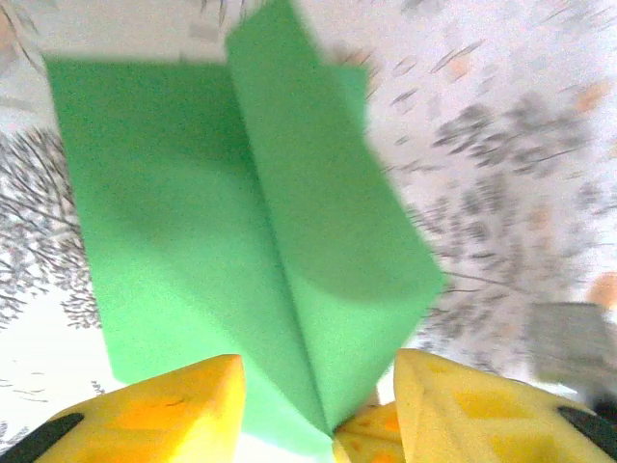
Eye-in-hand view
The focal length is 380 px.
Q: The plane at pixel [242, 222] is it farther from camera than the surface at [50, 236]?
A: Yes.
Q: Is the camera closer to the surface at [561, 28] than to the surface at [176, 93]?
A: No.
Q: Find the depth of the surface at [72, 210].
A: Around 10.9 cm.
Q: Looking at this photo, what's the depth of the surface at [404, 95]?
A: Around 14.4 cm.
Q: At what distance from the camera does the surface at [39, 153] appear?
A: Around 10.2 cm.
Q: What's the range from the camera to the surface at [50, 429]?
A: Around 6.0 cm.
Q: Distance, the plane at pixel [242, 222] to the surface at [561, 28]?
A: Around 16.7 cm.
